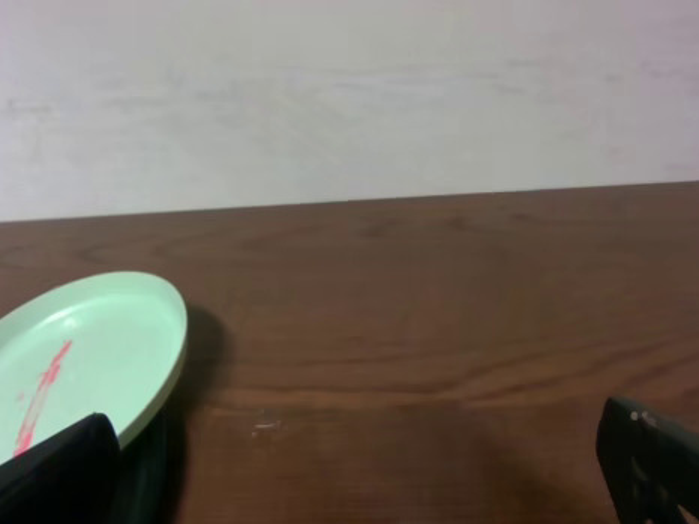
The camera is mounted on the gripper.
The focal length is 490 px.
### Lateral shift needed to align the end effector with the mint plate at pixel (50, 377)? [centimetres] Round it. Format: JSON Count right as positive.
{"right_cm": -21}

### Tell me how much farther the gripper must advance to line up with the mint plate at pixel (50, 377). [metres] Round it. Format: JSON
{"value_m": 0.21}

